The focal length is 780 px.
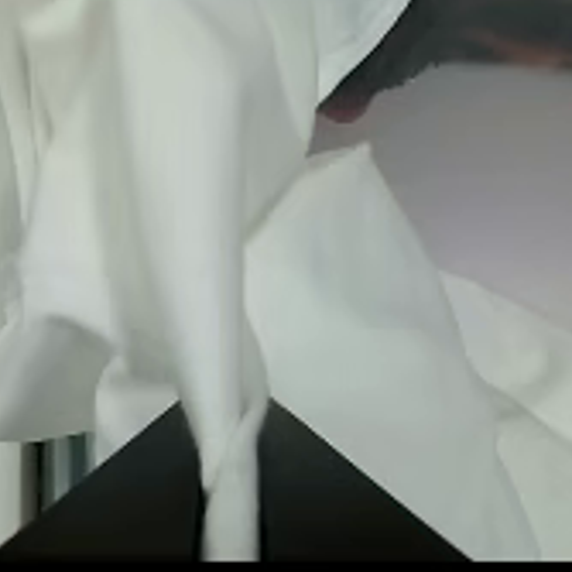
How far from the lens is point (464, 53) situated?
44.8 cm

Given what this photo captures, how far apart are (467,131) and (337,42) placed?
0.097 meters

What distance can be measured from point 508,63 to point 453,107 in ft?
0.127

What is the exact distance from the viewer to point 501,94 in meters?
0.429

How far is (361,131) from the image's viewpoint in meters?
0.434

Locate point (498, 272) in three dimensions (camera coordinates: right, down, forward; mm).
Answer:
(98, -6, 373)

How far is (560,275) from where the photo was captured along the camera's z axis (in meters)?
0.365

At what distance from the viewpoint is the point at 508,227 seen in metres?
0.386

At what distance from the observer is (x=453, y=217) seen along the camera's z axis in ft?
1.296

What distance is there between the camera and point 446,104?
434 millimetres

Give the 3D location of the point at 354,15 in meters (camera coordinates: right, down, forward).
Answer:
(0.039, -0.157, 0.469)

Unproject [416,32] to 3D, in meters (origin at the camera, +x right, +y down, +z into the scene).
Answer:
(0.074, -0.145, 0.463)

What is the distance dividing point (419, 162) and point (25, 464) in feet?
0.818

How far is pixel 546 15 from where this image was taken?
0.444 meters

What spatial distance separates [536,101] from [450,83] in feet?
0.150

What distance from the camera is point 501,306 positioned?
364 millimetres

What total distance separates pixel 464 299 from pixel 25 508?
225 mm

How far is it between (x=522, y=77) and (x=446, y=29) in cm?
5.6
